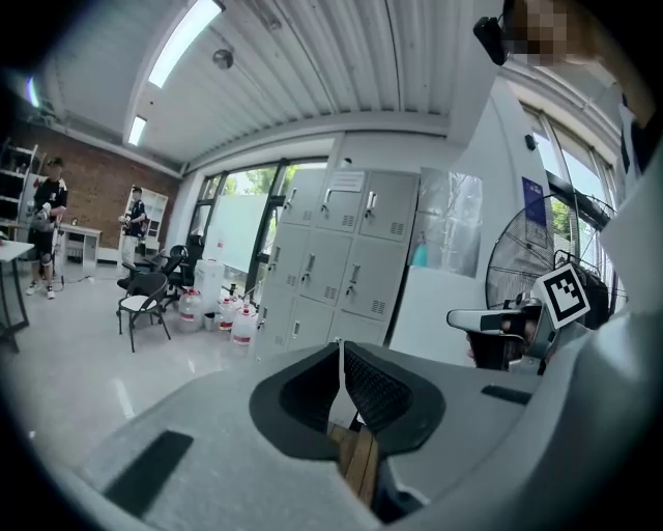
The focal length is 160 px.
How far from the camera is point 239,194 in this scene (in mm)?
2413

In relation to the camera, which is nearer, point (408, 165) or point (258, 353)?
point (258, 353)

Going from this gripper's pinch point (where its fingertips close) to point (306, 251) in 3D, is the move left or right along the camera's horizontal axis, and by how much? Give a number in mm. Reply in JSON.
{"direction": "left", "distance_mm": 208}

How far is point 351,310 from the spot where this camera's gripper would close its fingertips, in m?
0.793

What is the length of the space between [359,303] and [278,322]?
59.8 cm

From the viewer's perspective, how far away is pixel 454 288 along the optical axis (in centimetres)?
66.9

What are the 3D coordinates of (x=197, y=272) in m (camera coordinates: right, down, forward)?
(-1.830, 0.081, 1.659)

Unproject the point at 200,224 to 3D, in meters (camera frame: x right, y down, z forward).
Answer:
(-3.031, -0.922, 2.780)

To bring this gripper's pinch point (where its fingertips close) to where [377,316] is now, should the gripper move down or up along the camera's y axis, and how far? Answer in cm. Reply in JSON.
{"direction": "down", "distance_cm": 22.5}

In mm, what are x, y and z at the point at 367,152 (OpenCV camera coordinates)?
(305, -1148, 1379)

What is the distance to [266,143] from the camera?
72.49 inches

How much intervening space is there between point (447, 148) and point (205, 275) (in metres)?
3.008

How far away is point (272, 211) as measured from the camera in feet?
6.828

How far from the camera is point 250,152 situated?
1953 millimetres

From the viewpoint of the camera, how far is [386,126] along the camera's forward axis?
4.134 ft

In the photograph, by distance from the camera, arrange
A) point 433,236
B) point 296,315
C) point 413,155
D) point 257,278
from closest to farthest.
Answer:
point 433,236, point 296,315, point 413,155, point 257,278

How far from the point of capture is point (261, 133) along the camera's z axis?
176.2 cm

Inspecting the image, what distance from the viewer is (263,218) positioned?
2.015 m

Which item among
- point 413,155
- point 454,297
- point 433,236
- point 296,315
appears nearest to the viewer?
point 454,297

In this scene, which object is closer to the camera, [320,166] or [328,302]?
[328,302]

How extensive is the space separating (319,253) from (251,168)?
102.51 inches

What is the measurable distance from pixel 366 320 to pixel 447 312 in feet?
1.399

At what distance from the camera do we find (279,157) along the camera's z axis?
2.027 m

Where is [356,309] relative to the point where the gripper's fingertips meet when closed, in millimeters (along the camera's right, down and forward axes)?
(104, 193, 755)

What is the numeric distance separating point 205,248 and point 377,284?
2120 mm

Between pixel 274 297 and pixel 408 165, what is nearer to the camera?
pixel 274 297

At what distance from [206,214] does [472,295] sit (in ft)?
13.916
